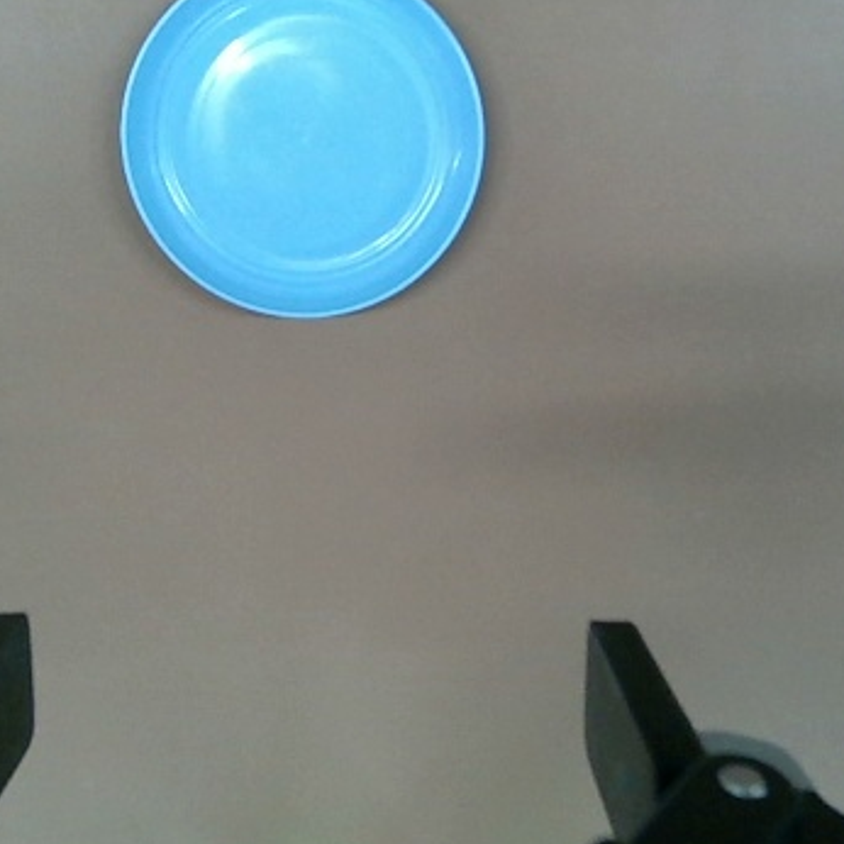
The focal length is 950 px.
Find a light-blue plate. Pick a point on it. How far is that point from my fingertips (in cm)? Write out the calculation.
Where the fingertips would meet: at (317, 637), depth ≈ 16.4 cm
Light-blue plate: at (306, 142), depth ≈ 53.9 cm
Forward = object depth - fingertip depth = 53.9 - 16.4 = 37.5 cm
Right of the fingertips ≈ -3.1 cm
Down from the fingertips ≈ -14.6 cm
Total distance = √(forward² + right² + down²) = √(37.5² + (-3.1)² + (-14.6)²) = 40.4 cm
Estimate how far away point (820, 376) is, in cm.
58.0
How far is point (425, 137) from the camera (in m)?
0.54
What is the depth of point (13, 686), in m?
0.14
